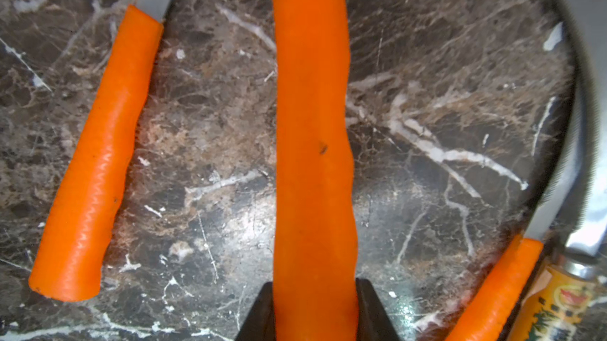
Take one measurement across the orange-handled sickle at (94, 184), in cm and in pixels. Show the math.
Real size ≈ 14.2 cm
Opposite edges: (59, 300), (146, 14)
Apparent size = √((146 − 59)² + (300 − 14)²) = 299 px
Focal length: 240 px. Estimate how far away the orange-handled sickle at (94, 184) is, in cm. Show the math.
Distance = focal length × real size ÷ apparent size = 240 × 14.2 ÷ 299 = 11.4 cm
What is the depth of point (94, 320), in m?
0.16
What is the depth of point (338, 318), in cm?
7.3
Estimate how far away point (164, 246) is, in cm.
14.2
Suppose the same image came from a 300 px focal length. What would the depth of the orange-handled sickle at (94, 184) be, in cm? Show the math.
Distance = focal length × real size ÷ apparent size = 300 × 14.2 ÷ 299 = 14.2 cm
